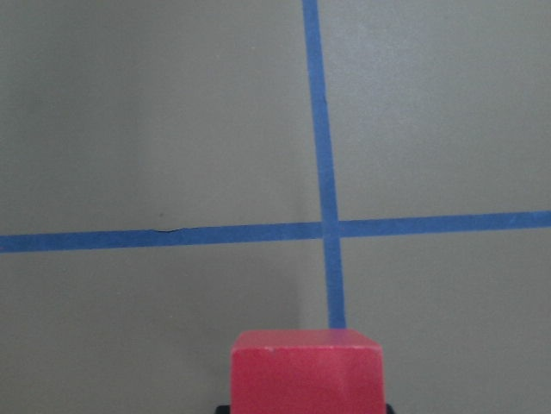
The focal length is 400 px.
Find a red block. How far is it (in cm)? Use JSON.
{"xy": [325, 371], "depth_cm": 14.1}
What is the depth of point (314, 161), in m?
0.244
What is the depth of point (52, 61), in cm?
25.4
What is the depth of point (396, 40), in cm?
26.2
